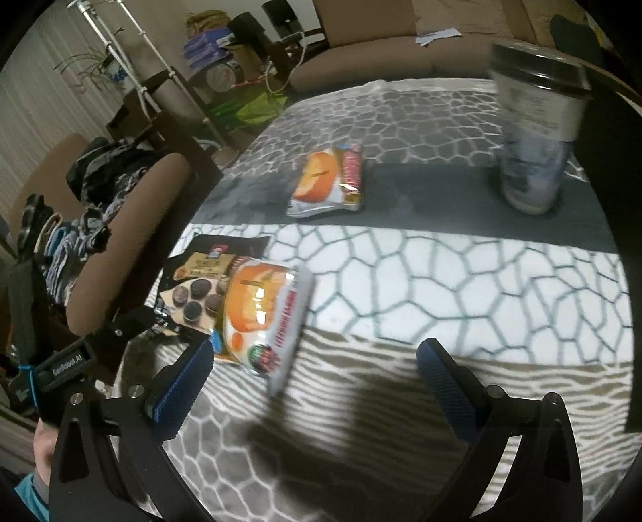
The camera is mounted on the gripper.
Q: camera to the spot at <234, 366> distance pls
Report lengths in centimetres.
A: Approximately 18.1cm.
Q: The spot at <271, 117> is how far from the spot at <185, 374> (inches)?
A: My estimate is 53.4in.
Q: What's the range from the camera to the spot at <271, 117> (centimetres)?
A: I'd say 112.6cm.
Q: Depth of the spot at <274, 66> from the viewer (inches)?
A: That's 34.5in.
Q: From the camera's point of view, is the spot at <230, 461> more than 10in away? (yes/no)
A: No.
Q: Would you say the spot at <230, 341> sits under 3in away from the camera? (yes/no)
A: No.
